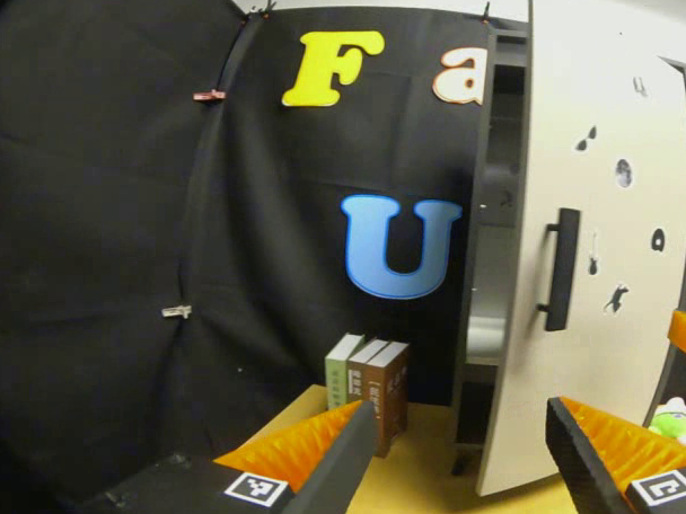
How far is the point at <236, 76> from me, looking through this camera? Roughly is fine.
It's about 105 centimeters away.
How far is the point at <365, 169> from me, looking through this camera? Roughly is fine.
It's about 103 centimeters away.
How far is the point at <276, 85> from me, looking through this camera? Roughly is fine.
It's about 105 centimeters away.
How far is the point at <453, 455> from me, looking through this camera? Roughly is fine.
It's about 65 centimeters away.
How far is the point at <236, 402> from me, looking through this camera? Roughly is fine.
It's about 115 centimeters away.
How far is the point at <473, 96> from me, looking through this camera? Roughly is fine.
It's about 96 centimeters away.
